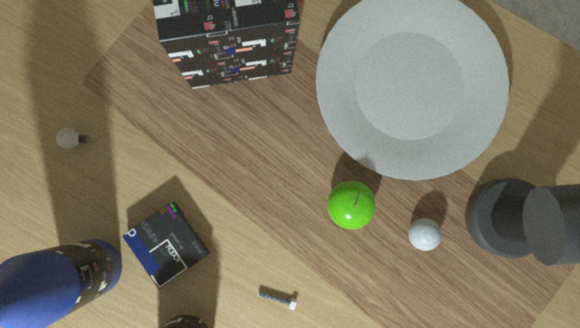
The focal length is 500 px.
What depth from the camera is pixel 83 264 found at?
0.55 metres

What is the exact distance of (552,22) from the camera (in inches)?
53.23

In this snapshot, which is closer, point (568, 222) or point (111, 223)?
point (568, 222)

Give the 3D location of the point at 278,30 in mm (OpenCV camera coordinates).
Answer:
(-11, -136, 510)

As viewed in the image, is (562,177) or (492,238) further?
(562,177)

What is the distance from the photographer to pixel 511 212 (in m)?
0.61

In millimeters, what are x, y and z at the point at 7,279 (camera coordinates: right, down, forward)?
(-251, 103, 444)

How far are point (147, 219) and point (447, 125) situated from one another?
16.77 inches

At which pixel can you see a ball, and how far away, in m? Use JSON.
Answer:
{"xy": [425, 234], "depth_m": 0.647}

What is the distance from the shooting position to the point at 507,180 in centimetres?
66.6

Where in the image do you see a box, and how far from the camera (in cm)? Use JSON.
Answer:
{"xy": [228, 38], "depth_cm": 50.9}

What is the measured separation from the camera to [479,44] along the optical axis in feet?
2.28

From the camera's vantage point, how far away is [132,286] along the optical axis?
67.0cm

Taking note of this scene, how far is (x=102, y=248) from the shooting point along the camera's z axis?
24.82 inches

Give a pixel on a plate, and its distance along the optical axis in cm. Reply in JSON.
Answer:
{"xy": [412, 86], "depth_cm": 69.9}

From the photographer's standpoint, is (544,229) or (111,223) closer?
(544,229)

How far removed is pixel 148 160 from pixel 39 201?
0.15 m

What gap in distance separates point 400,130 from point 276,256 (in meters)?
0.24

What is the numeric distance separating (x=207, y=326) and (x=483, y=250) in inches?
15.32

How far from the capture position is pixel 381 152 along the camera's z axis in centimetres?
68.2
